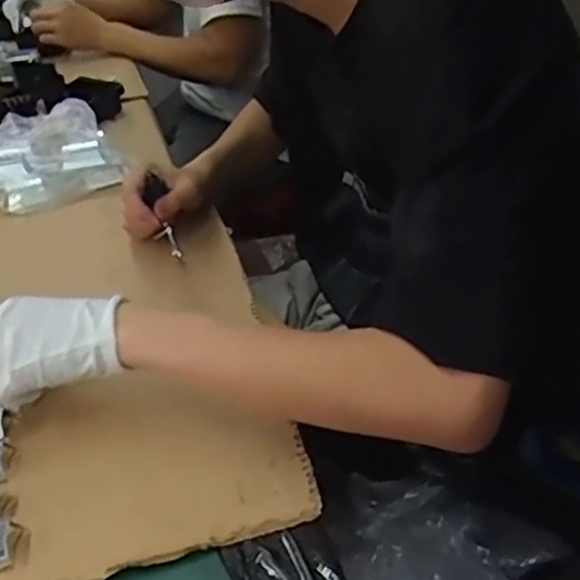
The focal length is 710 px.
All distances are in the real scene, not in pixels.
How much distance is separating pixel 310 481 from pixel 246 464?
0.160ft

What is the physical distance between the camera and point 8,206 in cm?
87.8

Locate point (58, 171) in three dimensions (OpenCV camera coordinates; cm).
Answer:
(-29.7, -15.2, 90.3)

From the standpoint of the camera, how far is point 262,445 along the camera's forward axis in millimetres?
534

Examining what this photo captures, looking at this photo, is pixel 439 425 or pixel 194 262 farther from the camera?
pixel 194 262

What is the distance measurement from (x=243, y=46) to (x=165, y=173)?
545 millimetres

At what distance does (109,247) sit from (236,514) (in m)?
0.442

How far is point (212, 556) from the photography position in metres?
0.466

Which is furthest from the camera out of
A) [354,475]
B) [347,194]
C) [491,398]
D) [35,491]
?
[347,194]

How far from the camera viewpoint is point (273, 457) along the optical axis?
1.726ft

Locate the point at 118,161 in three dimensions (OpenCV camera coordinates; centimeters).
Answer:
(-22.1, -16.6, 91.3)

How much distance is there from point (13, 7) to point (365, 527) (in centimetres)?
131.5

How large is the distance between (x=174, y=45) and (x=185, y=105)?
0.902 ft

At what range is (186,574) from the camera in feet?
1.506

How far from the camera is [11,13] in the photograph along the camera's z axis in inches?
58.86

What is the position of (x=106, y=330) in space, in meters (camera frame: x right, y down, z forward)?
(-0.131, 0.029, 0.504)

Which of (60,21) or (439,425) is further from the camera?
(60,21)

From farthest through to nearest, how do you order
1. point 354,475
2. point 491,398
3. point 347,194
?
1. point 347,194
2. point 354,475
3. point 491,398

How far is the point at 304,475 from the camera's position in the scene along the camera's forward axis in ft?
1.681

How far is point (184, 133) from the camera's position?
1.536 metres

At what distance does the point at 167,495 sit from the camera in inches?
19.12

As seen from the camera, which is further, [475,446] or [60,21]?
[60,21]

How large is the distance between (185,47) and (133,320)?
91.0 cm
